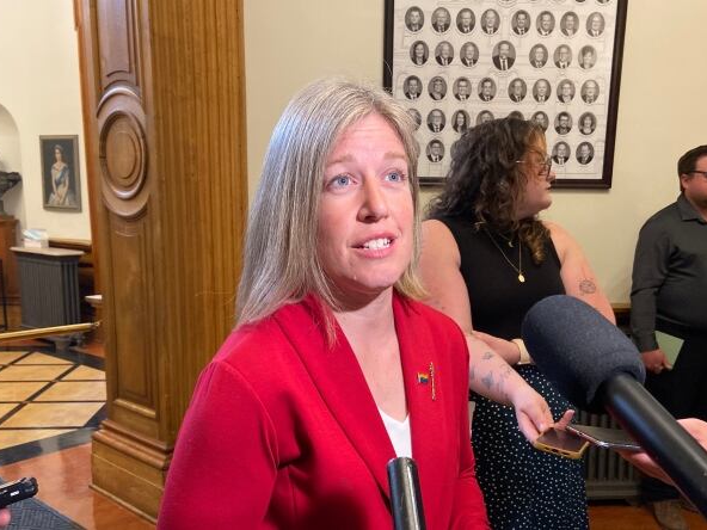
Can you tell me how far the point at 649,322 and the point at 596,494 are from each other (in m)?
0.95

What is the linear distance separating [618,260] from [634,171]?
45 centimetres

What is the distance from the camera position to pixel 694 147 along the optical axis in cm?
301

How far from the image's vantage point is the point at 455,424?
109cm

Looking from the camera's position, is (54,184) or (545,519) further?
(54,184)

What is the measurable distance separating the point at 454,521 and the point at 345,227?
0.57m

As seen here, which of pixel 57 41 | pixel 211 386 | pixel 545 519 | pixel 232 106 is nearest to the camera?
pixel 211 386

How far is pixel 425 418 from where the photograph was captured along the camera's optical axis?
1.01 meters

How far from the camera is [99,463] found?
2959 mm

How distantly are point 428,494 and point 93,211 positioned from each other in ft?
21.0

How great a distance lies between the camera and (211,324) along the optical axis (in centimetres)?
261

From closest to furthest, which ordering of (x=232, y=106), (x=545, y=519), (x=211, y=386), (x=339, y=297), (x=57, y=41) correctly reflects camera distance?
(x=211, y=386), (x=339, y=297), (x=545, y=519), (x=232, y=106), (x=57, y=41)

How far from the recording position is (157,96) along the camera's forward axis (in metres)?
2.42

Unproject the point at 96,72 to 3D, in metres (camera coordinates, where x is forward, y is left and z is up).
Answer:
(2.73, 1.12, 0.84)

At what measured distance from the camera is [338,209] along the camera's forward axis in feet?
3.02

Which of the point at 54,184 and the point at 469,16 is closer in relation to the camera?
the point at 469,16

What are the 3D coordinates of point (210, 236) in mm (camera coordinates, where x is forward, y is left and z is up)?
(2516, 578, 114)

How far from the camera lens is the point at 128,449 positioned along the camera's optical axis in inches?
110

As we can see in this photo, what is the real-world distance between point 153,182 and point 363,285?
5.89 feet

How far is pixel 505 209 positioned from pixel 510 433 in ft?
2.09

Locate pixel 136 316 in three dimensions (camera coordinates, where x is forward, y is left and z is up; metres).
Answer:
(2.72, 0.95, -0.23)

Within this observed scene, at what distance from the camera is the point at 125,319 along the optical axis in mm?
2777

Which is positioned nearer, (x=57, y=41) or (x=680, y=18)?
(x=680, y=18)
